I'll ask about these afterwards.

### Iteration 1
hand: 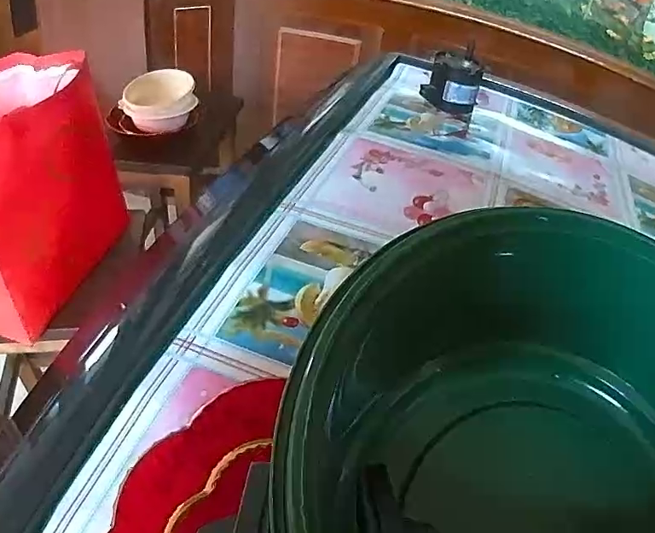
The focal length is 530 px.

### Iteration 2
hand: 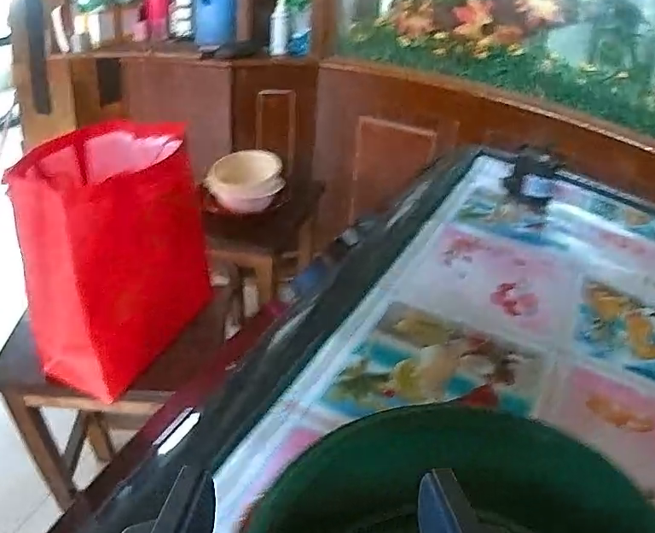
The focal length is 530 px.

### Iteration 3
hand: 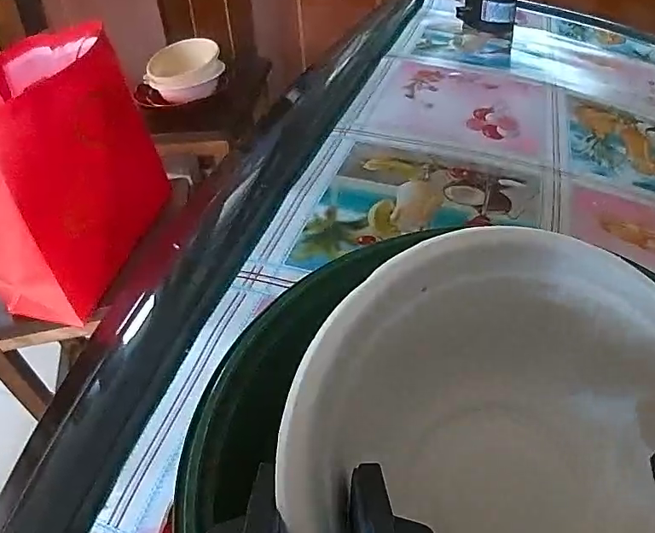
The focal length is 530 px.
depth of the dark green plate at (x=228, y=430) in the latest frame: 11.6 cm.
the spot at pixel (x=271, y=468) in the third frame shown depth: 10.5 cm.
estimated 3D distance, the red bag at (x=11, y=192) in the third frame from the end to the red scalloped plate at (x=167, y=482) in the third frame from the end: 42.6 cm.
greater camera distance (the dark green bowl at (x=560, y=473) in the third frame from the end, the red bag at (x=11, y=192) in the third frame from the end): The red bag.
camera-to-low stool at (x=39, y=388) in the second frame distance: 64.8 cm.
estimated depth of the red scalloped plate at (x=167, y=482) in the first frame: 17.9 cm.
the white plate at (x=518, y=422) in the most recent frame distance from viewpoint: 14.5 cm.
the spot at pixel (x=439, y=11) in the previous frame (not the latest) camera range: 127.2 cm.
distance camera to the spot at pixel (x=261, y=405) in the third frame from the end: 20.9 cm.
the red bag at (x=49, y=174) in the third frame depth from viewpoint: 47.2 cm.
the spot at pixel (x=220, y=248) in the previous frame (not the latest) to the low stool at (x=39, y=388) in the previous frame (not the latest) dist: 44.1 cm.
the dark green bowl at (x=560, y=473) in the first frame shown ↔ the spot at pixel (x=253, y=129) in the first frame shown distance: 151.7 cm.
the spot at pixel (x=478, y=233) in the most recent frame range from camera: 13.7 cm.
